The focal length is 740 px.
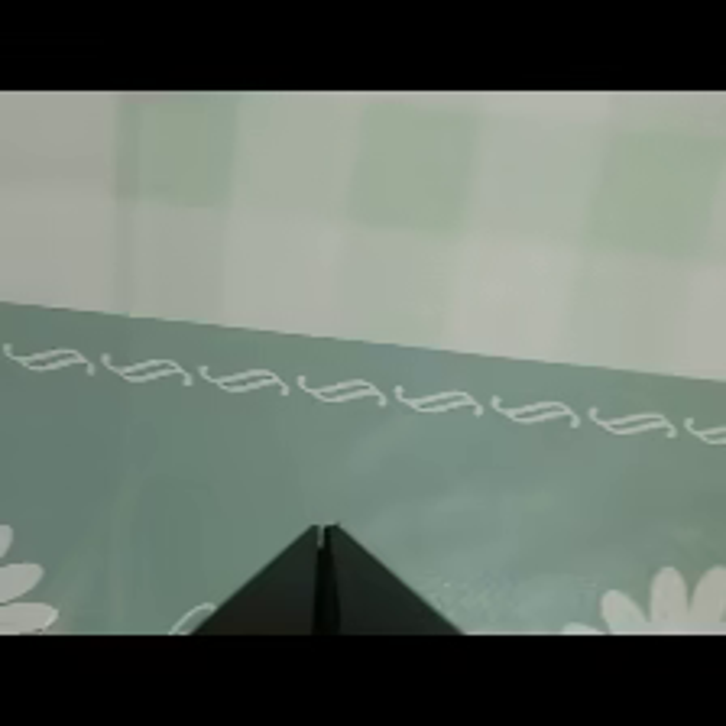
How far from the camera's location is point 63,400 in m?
0.277

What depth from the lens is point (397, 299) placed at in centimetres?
26.4

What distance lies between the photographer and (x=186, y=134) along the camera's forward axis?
249 mm

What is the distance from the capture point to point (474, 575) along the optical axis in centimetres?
29.4

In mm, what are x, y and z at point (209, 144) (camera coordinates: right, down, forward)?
(-36, -87, 250)

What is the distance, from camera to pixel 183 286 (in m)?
0.264

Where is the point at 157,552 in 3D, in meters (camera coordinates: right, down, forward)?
(-0.063, 0.059, 0.295)

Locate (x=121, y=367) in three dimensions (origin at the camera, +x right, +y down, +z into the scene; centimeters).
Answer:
(-7.1, -1.3, 27.4)

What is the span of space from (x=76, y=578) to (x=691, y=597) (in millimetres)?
245

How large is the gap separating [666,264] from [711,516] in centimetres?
10.0

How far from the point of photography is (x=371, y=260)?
0.853ft

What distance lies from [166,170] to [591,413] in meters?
0.174

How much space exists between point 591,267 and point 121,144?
0.166 metres

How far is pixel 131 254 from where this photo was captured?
0.856ft

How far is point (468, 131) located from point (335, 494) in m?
0.138

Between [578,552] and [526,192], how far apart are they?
139 mm

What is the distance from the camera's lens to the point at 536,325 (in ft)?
0.869

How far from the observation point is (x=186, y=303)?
26.5 cm
